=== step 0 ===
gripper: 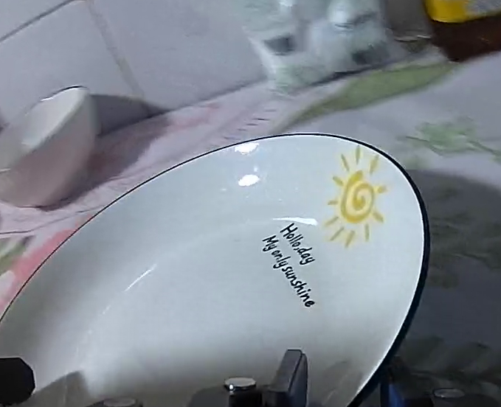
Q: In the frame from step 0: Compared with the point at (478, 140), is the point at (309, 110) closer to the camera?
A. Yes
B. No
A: B.
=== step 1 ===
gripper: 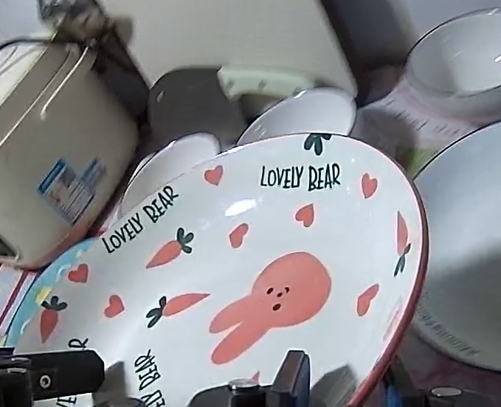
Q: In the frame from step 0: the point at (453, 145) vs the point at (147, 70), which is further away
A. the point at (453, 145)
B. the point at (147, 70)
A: B.
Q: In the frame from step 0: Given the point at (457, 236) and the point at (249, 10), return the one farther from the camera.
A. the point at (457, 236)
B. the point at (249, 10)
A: B.
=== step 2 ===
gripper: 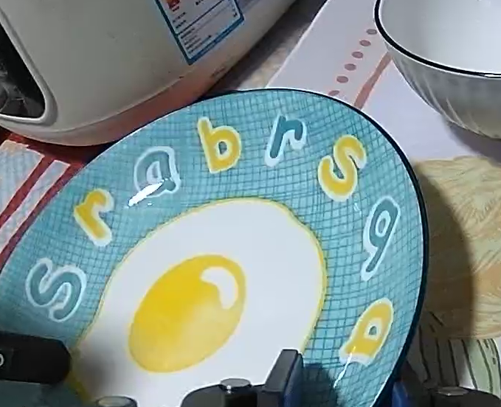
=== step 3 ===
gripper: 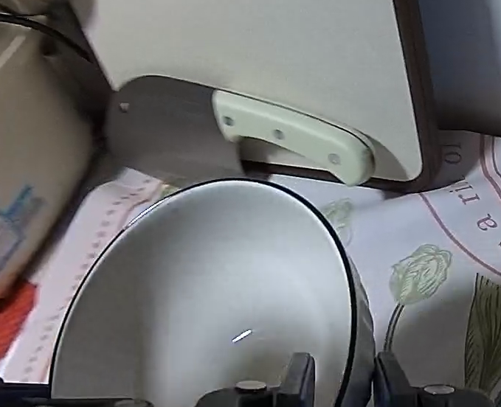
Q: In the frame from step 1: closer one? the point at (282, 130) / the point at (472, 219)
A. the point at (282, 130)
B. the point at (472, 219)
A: B.
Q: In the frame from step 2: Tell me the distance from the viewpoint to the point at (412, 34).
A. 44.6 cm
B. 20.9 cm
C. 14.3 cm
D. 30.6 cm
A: B.
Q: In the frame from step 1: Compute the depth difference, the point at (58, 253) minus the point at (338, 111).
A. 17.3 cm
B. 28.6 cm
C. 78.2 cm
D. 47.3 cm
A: A.
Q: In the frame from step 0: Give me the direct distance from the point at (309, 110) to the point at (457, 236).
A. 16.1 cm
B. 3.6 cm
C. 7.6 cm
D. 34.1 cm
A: A.
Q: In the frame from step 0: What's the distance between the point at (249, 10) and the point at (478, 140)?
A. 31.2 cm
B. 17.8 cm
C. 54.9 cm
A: B.
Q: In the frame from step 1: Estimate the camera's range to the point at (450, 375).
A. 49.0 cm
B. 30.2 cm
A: B.
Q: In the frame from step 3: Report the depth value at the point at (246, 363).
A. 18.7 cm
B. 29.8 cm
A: A.
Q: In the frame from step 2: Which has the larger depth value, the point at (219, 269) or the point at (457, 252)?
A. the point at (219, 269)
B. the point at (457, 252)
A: A.
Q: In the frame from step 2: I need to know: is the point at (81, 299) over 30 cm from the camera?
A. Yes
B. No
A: B.
